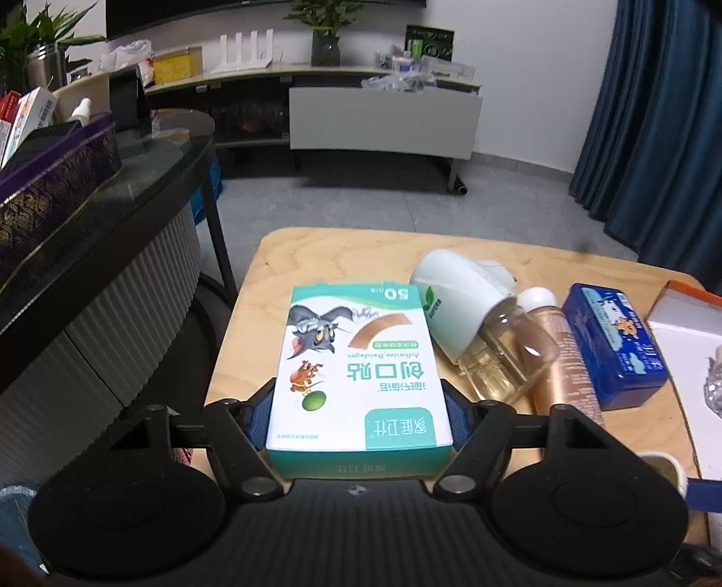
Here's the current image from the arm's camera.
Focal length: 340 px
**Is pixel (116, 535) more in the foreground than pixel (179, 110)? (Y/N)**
Y.

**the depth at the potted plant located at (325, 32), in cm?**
83.4 cm.

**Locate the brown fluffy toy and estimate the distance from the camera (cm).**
Not in the image.

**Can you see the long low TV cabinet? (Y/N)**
Y.

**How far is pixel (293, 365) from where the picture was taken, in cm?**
12.6 cm.

